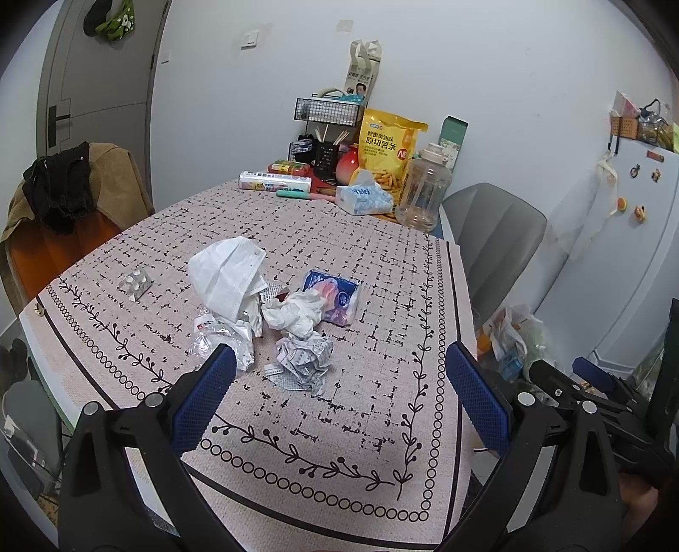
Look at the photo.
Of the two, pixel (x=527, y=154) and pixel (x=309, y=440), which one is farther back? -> pixel (x=527, y=154)
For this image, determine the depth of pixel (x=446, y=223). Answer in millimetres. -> about 782 millimeters
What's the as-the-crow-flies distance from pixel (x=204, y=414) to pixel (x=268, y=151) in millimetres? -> about 1292 millimeters
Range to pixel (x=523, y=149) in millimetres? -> about 800 millimeters
